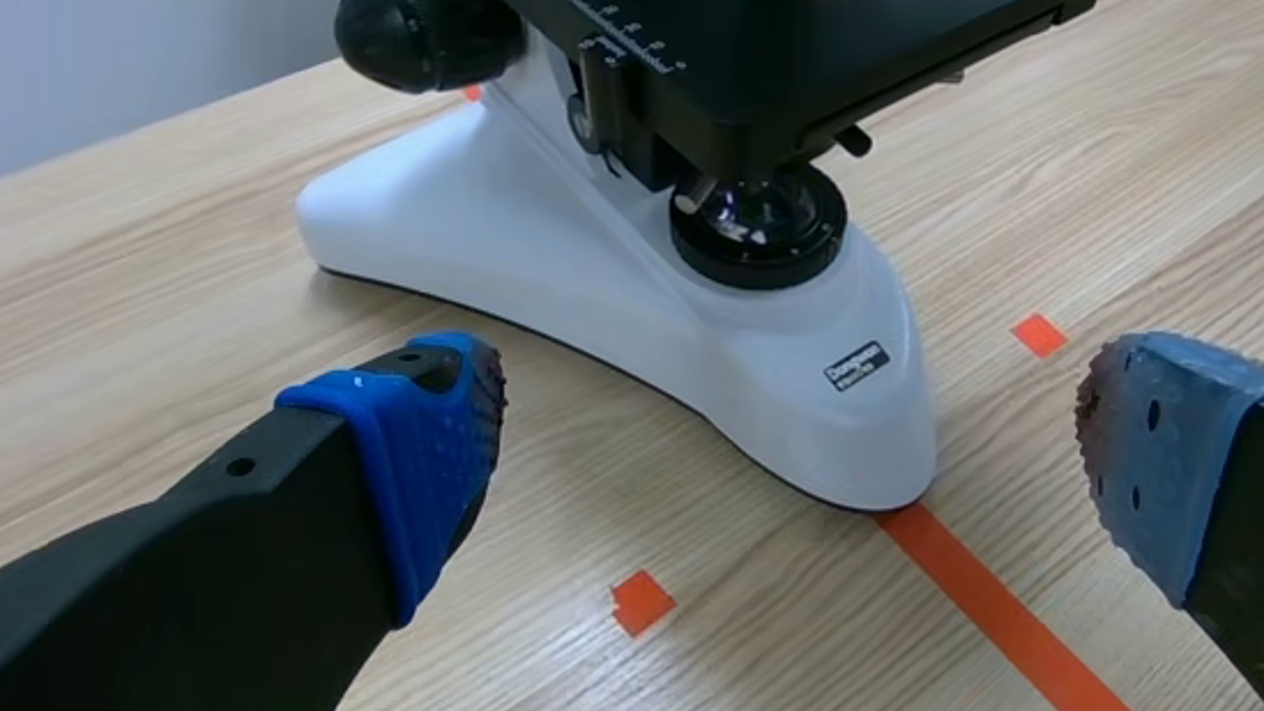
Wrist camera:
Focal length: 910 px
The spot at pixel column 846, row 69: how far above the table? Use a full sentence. The spot at pixel column 846, row 69 is 7.3 inches above the table.
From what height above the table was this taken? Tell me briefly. The camera is 12.2 inches above the table.
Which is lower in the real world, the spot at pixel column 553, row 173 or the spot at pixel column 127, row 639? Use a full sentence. Of the spot at pixel column 553, row 173 and the spot at pixel column 127, row 639, the spot at pixel column 553, row 173 is lower.
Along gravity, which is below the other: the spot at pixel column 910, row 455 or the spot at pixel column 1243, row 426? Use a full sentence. The one that's lower is the spot at pixel column 910, row 455.
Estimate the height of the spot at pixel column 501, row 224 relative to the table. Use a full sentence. The spot at pixel column 501, row 224 is 2.2 inches above the table.
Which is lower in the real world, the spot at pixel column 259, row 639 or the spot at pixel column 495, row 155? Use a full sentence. The one that's lower is the spot at pixel column 495, row 155.
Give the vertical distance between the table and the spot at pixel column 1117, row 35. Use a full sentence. Measured up from the table, the spot at pixel column 1117, row 35 is at 0.0 inches.
